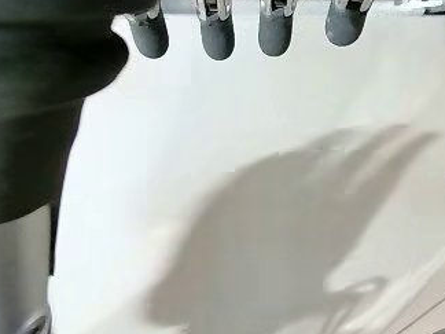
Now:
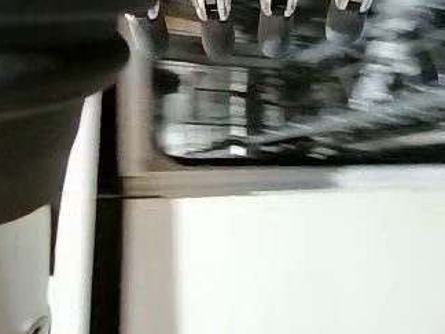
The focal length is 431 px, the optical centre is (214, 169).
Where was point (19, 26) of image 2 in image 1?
on the gripper
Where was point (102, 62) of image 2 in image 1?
on the gripper
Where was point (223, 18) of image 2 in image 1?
on the gripper
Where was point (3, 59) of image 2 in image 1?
on the gripper
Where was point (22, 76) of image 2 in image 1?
on the gripper
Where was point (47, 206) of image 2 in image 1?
on the gripper
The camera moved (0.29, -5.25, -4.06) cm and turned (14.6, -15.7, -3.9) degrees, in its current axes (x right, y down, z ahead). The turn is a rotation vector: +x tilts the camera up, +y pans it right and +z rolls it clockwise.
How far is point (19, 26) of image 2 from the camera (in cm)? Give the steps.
In image 1: it moves with the camera, so can't triangulate
Depth ~ 5.1 cm
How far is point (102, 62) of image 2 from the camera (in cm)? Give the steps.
In image 1: it moves with the camera, so can't triangulate
Depth ~ 6.0 cm
